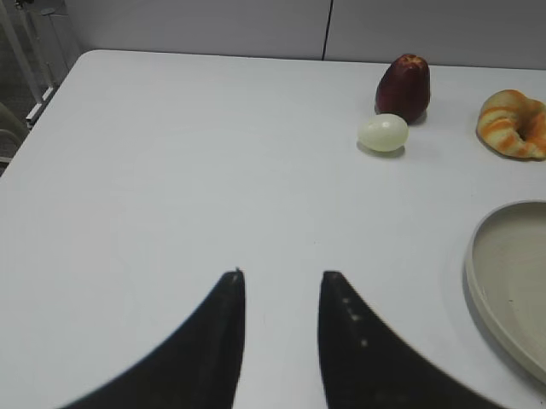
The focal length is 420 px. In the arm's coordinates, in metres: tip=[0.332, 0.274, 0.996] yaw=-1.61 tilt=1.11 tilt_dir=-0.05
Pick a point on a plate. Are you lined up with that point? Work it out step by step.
Plate: pixel (486, 280)
Going straight down, the gripper lands: below the picture
Offset right in the picture ≈ 0.188 m
Offset up in the picture ≈ 0.138 m
Picture right, in the arm's axes = (cos(yaw), sin(yaw)) = (cos(-1.61), sin(-1.61)) = (-0.039, -0.999)
Picture up, in the arm's axes = (-sin(yaw), cos(yaw)) = (0.999, -0.039)
Move = offset right × picture right + offset up × picture up = 0.188 × (-0.039, -0.999) + 0.138 × (0.999, -0.039) = (0.131, -0.193) m
Goal = tip + move = (0.332, 0.274) + (0.131, -0.193) = (0.463, 0.081) m
Length of the move = √(0.131² + (-0.193)²) = 0.233 m
Lined up (within 0.02 m)? 0.233 ≥ 0.02, so no
